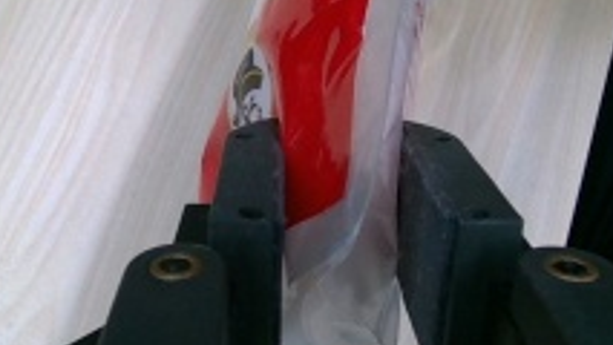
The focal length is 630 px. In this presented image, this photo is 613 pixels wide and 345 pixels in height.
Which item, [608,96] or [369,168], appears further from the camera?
[608,96]

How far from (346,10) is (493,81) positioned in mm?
269

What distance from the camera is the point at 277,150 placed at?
10.8 cm

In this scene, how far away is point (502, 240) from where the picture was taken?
0.08 meters

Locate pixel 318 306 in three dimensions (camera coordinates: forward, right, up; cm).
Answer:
(10.7, 0.2, -2.3)

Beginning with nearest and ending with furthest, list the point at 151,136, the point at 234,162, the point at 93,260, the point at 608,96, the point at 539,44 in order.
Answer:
the point at 234,162 → the point at 93,260 → the point at 151,136 → the point at 539,44 → the point at 608,96

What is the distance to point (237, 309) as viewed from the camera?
8.5 centimetres

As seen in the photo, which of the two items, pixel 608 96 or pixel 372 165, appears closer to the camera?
pixel 372 165

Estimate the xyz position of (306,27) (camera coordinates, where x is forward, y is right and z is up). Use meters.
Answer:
(0.114, 0.000, 0.026)

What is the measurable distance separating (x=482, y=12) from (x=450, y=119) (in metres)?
0.07

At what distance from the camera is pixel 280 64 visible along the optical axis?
0.397 ft

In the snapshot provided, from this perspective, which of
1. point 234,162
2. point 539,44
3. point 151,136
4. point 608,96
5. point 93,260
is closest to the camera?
point 234,162

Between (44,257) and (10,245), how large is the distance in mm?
19

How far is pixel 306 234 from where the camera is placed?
0.349ft

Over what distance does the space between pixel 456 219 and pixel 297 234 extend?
3.3 cm

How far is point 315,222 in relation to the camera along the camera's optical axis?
0.10 metres

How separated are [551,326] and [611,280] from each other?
0.01m

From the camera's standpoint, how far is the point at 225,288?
0.07 metres

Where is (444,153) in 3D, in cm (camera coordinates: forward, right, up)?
(10.2, 2.2, 0.3)

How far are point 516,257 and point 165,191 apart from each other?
0.26m

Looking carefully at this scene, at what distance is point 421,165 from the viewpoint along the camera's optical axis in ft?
0.32

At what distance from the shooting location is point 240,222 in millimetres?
84

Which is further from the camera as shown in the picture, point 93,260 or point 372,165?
point 93,260
